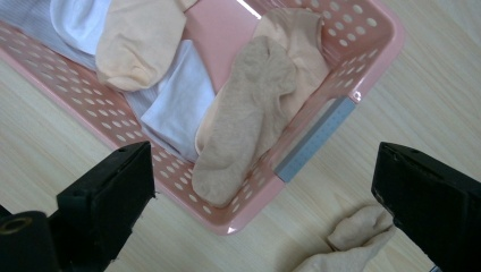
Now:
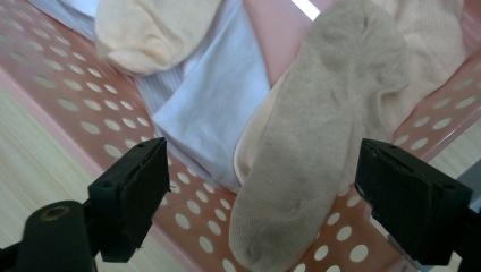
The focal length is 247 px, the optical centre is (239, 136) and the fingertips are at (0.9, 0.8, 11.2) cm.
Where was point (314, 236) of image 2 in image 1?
[241, 178]
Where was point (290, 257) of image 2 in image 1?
[228, 190]
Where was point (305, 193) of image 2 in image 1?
[236, 156]
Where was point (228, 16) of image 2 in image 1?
[184, 52]
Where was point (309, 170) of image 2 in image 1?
[239, 143]
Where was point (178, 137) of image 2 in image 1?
[158, 129]
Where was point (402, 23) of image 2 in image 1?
[290, 52]
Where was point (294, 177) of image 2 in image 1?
[230, 148]
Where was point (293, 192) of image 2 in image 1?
[229, 156]
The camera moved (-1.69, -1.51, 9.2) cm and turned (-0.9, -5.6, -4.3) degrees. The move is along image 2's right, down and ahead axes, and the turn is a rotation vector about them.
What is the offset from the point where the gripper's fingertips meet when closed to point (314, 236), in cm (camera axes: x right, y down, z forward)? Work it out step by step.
In image 1: (241, 178)
Lens distortion: small
Without the rotation = (241, 178) rotated by (0.9, 5.6, 4.3) degrees = (262, 175)
Shift in y = 175 − 236 = -61 px
Pixels from centre = 175 − 136 = 39 px
Depth = (focal length × move down − pixels from centre × move ahead) ÷ shift = (247 × (-1.51) − 39 × 9.2) ÷ (-61) = (-372.97 − 358.8) ÷ (-61) = -731.77 ÷ (-61) = 12.0 cm
Right of the camera = (x − centre x) × depth ÷ focal length = (314 − 239) × 12.0 ÷ 247 = 3.6 cm
Down from the camera = (y − centre y) × depth ÷ focal length = (236 − 136) × 12.0 ÷ 247 = 4.9 cm
From the fingertips = (right, down, depth) − fingertips = (3.6, 4.9, 12.0) − (0.9, 0.8, 11.2) = (2.7, 4.1, 0.8) cm
Is that point where the fingertips would close? no
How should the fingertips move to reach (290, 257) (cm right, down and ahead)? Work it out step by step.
In image 1: (228, 190)
Lens distortion: small
Without the rotation = (228, 190) rotated by (0.9, 5.6, 4.3) degrees = (248, 186)
Shift in y = 186 − 257 = -71 px
Pixels from centre = 186 − 136 = 50 px
Depth = (focal length × move down − pixels from centre × move ahead) ÷ shift = (247 × (-1.51) − 50 × 9.2) ÷ (-71) = (-372.97 − 460) ÷ (-71) = -832.97 ÷ (-71) = 11.7 cm
Right of the camera = (x − centre x) × depth ÷ focal length = (290 − 239) × 11.7 ÷ 247 = 2.4 cm
Down from the camera = (y − centre y) × depth ÷ focal length = (257 − 136) × 11.7 ÷ 247 = 5.7 cm
From the fingertips = (right, down, depth) − fingertips = (2.4, 5.7, 11.7) − (0.9, 0.8, 11.2) = (1.5, 4.9, 0.5) cm
Is that point where the fingertips would close? no
